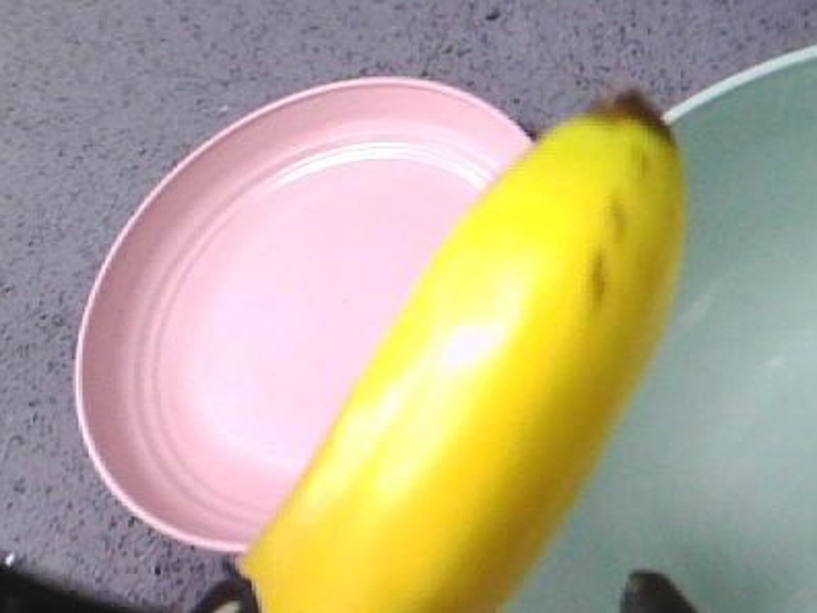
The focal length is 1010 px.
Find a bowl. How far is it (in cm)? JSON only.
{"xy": [252, 283], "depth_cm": 40.5}
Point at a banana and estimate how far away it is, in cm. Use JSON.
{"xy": [459, 448], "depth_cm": 13.9}
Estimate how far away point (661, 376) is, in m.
0.292
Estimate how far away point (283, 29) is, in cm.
47.6
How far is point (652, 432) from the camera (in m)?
0.290
